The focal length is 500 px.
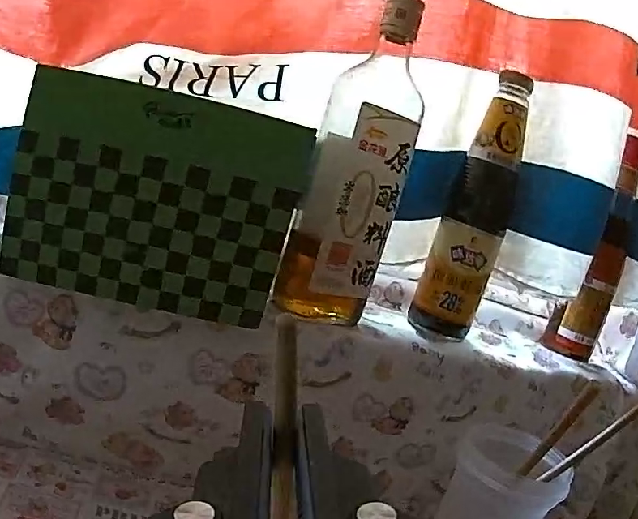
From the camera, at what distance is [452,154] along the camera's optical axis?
42.3 cm

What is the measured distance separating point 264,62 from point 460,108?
17.2cm

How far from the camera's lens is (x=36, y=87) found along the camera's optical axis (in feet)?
0.797

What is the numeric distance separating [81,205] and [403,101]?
232mm

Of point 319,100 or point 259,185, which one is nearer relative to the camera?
point 259,185

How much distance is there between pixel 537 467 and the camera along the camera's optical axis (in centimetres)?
35.8

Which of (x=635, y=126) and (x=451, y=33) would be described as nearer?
(x=451, y=33)

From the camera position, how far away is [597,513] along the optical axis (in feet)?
1.686

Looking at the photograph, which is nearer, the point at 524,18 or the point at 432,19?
the point at 432,19

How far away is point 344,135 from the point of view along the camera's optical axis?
34.0 cm

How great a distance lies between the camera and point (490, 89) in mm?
411

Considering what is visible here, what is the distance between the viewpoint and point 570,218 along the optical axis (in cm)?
39.4

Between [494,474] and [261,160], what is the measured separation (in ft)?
0.855

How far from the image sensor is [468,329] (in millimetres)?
439

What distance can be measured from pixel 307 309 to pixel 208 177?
0.130 m

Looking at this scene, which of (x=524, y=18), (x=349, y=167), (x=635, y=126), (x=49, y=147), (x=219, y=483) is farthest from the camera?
(x=635, y=126)

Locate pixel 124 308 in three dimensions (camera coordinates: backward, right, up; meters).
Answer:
(-0.305, -0.126, -0.031)

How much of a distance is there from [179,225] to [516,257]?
294mm

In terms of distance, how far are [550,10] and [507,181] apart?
173 millimetres

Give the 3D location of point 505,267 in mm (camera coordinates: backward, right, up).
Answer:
(-433, 171, -5)

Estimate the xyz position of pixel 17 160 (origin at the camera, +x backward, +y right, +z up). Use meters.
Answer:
(-0.250, -0.175, 0.061)

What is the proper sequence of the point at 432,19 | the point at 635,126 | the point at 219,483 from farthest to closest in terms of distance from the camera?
the point at 635,126 > the point at 432,19 > the point at 219,483

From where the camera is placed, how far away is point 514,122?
0.399 m
